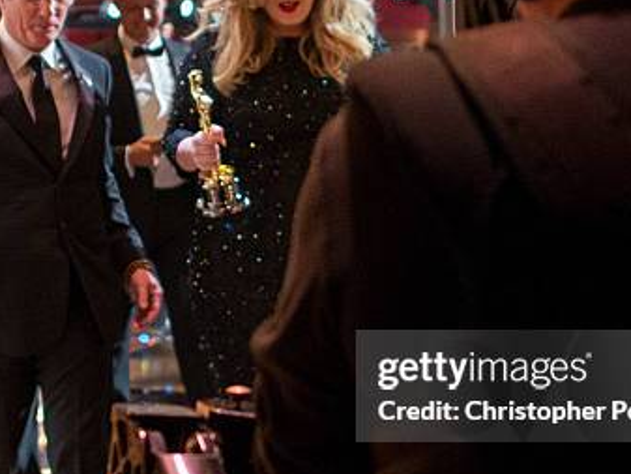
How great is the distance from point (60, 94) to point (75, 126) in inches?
3.8

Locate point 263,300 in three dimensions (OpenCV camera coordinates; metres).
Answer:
(-0.11, 0.14, 4.25)

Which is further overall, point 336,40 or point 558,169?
point 336,40

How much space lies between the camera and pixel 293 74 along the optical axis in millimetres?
4267

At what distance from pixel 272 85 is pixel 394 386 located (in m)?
2.67

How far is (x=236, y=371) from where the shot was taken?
14.0 feet

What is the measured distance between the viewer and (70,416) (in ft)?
13.9

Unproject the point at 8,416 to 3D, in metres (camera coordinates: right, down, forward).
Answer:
(-0.69, 0.40, 4.39)

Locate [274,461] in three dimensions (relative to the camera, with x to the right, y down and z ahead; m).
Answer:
(-0.04, 0.20, 1.71)

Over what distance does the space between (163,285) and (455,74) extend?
4.36 metres

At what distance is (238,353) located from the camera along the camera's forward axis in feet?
14.1

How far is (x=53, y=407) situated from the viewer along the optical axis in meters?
4.25

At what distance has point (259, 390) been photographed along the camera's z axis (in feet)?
5.60

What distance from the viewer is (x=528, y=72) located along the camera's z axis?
157 cm

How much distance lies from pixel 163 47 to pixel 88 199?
6.34 feet

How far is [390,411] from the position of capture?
65.5 inches

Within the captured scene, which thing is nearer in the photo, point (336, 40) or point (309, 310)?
point (309, 310)

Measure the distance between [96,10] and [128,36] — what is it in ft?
13.5

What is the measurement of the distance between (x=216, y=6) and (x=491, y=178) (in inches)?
116

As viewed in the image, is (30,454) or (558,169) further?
(30,454)

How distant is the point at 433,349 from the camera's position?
162 cm
